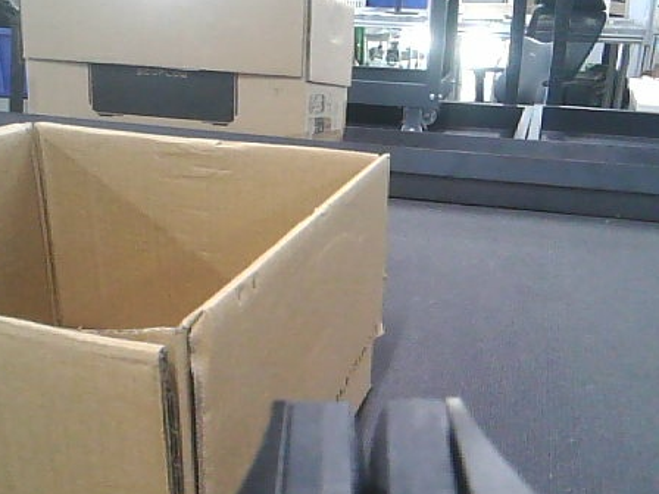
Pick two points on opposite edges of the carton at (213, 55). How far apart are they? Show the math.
True size ≈ 51.7 cm
Opposite edges: (23, 46), (351, 63)
Size in pixels = √((351 - 23)² + (63 - 46)²) = 328 px
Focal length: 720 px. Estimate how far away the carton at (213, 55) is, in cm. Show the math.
Distance from the camera = focal length × true size / size in pixels = 720 × 51.7 / 328 = 113.5 cm
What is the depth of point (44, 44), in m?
1.14
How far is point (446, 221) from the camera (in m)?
0.97
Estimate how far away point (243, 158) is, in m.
0.56
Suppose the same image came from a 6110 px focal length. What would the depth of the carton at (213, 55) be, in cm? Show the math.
Distance from the camera = focal length × true size / size in pixels = 6110 × 51.7 / 328 = 963.1 cm
